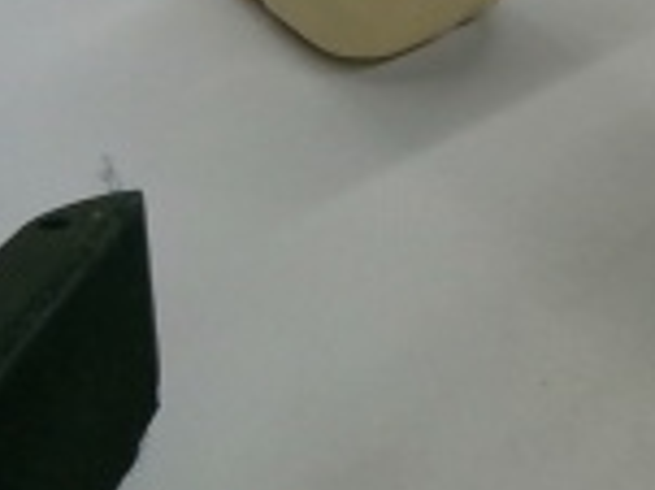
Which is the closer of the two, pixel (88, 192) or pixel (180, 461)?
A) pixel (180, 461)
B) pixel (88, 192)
A
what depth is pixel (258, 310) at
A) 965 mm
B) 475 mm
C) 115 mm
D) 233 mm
D
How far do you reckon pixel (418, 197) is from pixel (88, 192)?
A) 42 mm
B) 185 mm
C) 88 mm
C
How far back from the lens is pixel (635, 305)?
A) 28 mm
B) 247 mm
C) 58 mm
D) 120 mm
B
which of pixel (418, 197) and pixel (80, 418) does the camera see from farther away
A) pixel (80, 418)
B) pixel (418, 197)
B
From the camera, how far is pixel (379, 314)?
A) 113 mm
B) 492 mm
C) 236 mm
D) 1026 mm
C
